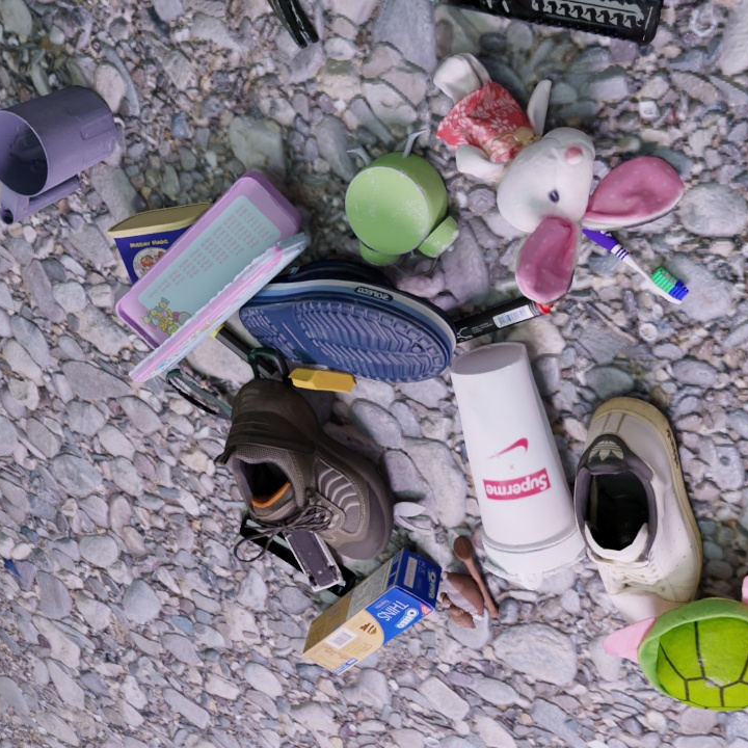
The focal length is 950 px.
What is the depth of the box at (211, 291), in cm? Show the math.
Edges: (129, 375), (298, 212)
True span across the view ~ 21.5 cm
Apparent span = sqrt((298 - 129)**2 + (375 - 212)**2) = 235 px
Depth = focal length * true span / apparent span = 950 * 21.5 / 235 = 86.9 cm
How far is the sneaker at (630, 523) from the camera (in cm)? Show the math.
Edges: (604, 402), (660, 614)
True span across the view ~ 19.0 cm
Apparent span = sqrt((660 - 604)**2 + (614 - 402)**2) = 219 px
Depth = focal length * true span / apparent span = 950 * 19.0 / 219 = 82.4 cm
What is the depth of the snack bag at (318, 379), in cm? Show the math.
Edges: (289, 376), (355, 383)
True span across the view ~ 6.5 cm
Apparent span = sqrt((355 - 289)**2 + (383 - 376)**2) = 66 px
Depth = focal length * true span / apparent span = 950 * 6.5 / 66 = 93.6 cm
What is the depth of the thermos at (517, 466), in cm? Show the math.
Edges: (478, 347), (540, 585)
True span across the view ~ 22.3 cm
Apparent span = sqrt((540 - 478)**2 + (585 - 347)**2) = 246 px
Depth = focal length * true span / apparent span = 950 * 22.3 / 246 = 86.1 cm
